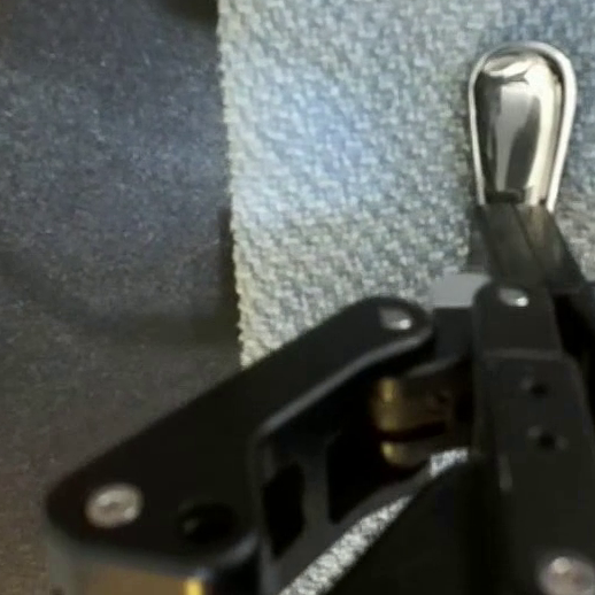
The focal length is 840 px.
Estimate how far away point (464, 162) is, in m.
0.180
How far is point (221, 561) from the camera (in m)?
0.088
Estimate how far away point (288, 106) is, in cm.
17.4
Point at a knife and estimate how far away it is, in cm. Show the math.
Location: (522, 130)
Edge pixels: (470, 123), (569, 129)
Size in the image = sqrt((569 - 470)^2 + (129 - 123)^2) = 99 px
Actual size: about 2.1 cm
Distance from the camera = focal length * actual size / size in the image = 840 * 2.1 / 99 = 17.8 cm
